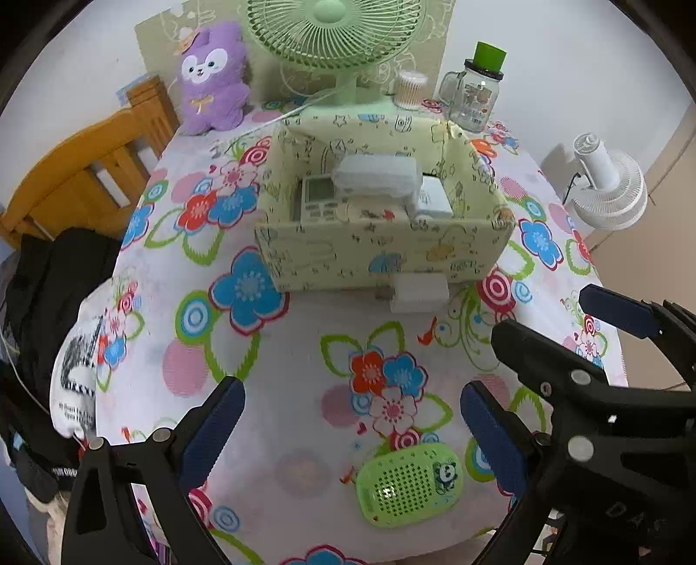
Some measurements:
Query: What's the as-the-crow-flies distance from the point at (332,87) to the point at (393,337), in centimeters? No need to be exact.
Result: About 50 cm, straight-line.
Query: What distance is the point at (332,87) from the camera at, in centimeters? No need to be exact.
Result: The depth is 40 cm.
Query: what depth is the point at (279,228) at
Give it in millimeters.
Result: Its depth is about 160 mm.
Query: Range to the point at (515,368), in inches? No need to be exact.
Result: It's roughly 3 in from the lens.
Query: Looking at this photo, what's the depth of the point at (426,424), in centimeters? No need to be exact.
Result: 21 cm, roughly.
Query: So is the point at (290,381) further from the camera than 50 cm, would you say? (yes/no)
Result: No.
